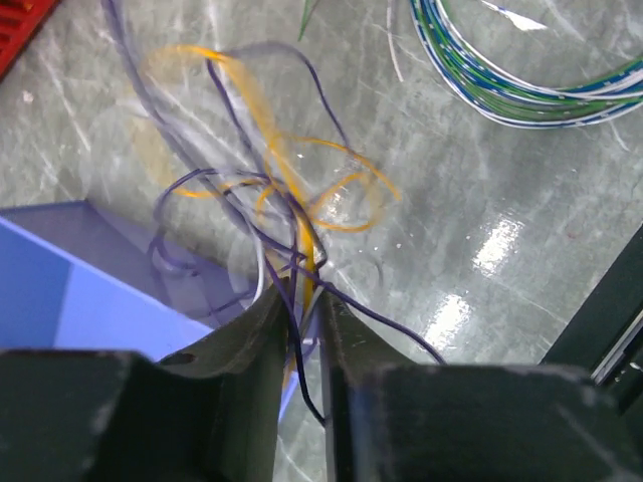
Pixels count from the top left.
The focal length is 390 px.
sideways move to the red lattice basket at (21,17): left 205 millimetres
forward gap from the fingertips along the approach axis to the red lattice basket at (21,17): 210 millimetres
